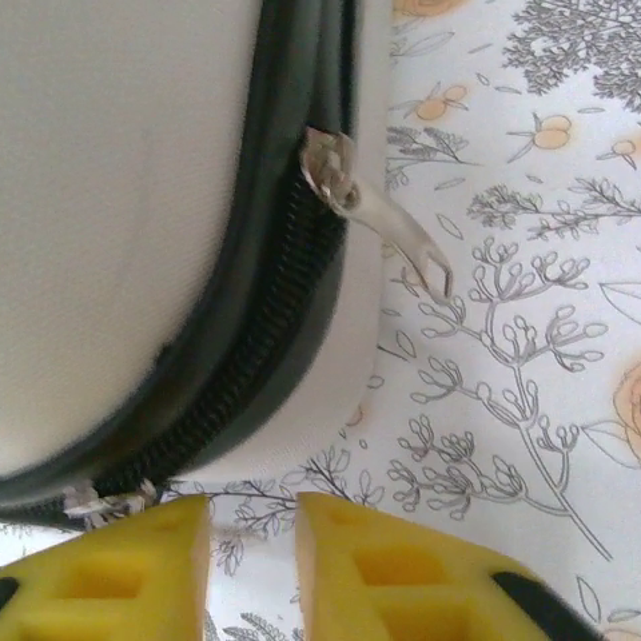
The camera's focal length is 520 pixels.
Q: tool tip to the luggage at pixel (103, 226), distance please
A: About 2.3 inches straight-line.
